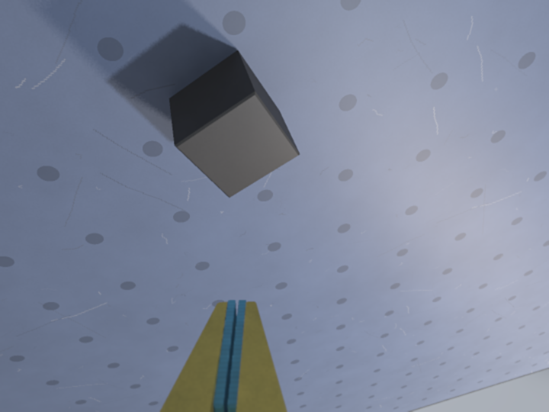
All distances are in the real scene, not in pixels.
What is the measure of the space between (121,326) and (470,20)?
0.993ft

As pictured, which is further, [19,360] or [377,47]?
[19,360]

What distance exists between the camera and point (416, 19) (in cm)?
18.5

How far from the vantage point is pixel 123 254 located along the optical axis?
0.814ft

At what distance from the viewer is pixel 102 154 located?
0.639 ft

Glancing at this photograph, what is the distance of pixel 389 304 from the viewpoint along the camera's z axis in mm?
388

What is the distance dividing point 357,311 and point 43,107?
31.4 cm

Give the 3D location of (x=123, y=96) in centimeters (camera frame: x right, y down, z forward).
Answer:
(-6.8, -4.9, 17.7)

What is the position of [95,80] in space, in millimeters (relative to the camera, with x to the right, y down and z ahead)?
(-77, -54, 169)

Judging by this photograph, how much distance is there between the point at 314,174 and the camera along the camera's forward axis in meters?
0.239

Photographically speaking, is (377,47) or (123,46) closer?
(123,46)

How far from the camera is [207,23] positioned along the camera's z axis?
164mm

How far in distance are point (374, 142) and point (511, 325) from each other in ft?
1.405

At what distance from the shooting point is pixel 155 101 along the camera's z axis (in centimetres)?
18.2

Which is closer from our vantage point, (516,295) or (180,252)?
(180,252)

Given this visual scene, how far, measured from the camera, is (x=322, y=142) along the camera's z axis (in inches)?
8.79

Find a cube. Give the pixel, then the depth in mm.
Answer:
[230, 127], 156 mm

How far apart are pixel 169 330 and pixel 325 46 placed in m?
0.251
